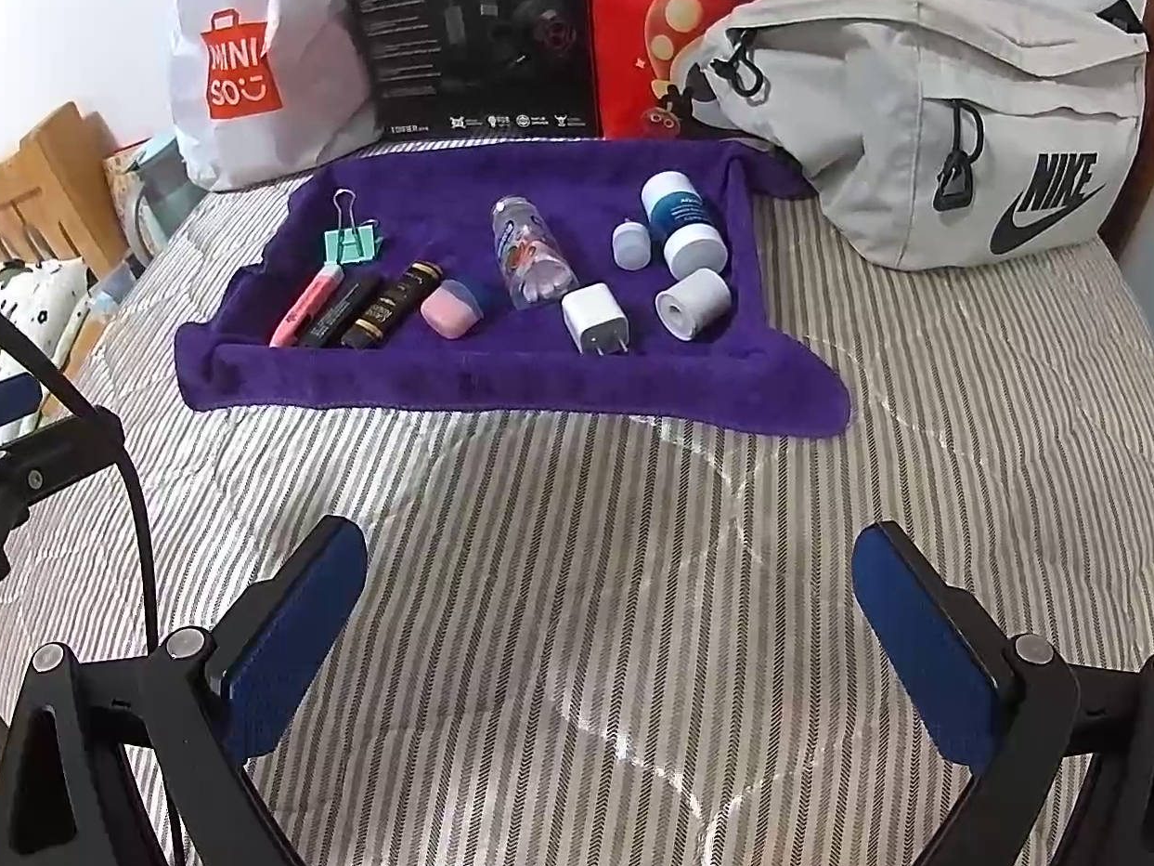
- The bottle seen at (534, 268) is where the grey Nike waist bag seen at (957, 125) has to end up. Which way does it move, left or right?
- left
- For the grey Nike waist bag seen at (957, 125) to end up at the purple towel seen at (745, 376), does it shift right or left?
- left
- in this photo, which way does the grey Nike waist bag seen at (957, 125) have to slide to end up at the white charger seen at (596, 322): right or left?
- left
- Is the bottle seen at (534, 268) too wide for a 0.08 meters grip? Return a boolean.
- false
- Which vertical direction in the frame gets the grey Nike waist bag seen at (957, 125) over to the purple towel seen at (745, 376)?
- down
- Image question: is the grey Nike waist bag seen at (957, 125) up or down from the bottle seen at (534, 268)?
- up
